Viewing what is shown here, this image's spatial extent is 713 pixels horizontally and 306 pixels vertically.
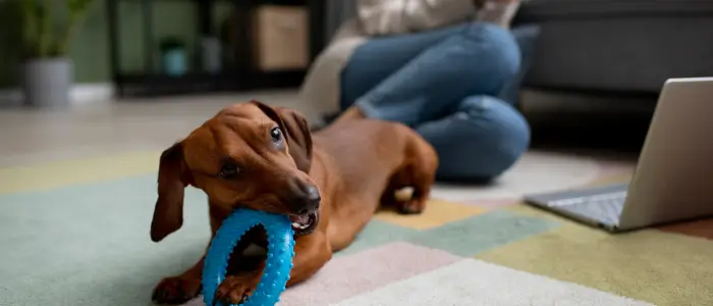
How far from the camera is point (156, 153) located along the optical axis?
90.3 inches

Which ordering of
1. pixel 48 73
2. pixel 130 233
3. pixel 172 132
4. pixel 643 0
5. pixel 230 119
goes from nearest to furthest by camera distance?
pixel 230 119 → pixel 130 233 → pixel 643 0 → pixel 172 132 → pixel 48 73

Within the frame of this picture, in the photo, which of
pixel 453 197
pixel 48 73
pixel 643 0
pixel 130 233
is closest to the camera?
pixel 130 233

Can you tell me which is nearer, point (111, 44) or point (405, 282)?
point (405, 282)

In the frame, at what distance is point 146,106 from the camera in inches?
152

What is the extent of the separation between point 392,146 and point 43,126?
202 cm

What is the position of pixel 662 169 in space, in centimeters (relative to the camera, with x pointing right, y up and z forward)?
(54, -3, 130)

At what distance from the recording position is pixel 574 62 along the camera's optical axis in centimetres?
231

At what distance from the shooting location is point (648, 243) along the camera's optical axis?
1253 mm

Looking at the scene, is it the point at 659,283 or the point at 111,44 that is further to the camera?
the point at 111,44

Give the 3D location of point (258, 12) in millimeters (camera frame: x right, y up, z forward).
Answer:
(-634, 903, 4742)

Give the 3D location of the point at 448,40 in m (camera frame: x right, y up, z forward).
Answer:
(0.25, 0.30, 1.96)

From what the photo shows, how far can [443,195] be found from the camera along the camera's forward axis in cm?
168

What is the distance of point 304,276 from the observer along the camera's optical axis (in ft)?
3.42

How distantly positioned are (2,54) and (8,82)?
16cm

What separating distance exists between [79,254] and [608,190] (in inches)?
43.6

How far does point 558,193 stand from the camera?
63.5 inches

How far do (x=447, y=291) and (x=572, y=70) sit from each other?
1494mm

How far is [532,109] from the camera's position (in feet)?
10.8

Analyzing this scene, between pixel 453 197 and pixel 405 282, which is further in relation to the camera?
pixel 453 197

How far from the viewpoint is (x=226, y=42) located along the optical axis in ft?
16.1

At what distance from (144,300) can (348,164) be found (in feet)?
1.57

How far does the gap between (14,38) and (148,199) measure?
2.83m
